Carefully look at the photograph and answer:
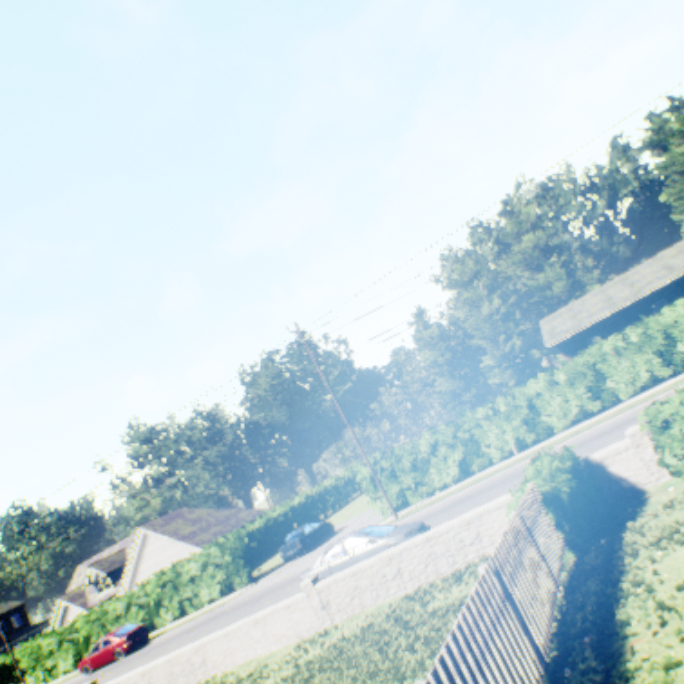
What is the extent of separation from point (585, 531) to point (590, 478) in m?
3.58

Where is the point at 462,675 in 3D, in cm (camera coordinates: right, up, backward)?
(90, -247, -411)

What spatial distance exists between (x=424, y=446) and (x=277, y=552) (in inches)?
956

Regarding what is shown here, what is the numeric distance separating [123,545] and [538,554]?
60955 mm

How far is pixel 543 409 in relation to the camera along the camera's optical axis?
28.8m

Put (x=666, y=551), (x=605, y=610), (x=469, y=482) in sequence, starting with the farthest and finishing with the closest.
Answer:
(x=469, y=482), (x=666, y=551), (x=605, y=610)

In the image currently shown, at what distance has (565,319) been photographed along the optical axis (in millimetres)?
43823

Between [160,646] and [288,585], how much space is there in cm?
916

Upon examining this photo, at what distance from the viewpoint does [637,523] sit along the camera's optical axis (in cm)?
990

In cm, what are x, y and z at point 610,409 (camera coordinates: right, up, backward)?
(1327, -340, -2707)

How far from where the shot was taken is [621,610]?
5912mm

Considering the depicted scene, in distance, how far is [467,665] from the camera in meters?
4.27

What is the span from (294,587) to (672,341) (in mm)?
21395

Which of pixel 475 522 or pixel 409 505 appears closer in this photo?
pixel 475 522

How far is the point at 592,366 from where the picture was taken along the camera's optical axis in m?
28.0

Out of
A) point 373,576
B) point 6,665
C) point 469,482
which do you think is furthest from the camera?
point 6,665

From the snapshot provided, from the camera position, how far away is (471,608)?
192 inches

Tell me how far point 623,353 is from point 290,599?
772 inches

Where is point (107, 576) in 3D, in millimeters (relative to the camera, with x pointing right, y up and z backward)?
(-22362, -22953, -58114)

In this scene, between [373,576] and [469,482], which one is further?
[469,482]

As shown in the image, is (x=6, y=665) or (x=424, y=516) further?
(x=6, y=665)

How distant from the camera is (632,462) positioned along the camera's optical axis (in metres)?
12.9

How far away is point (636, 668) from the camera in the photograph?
15.6 feet
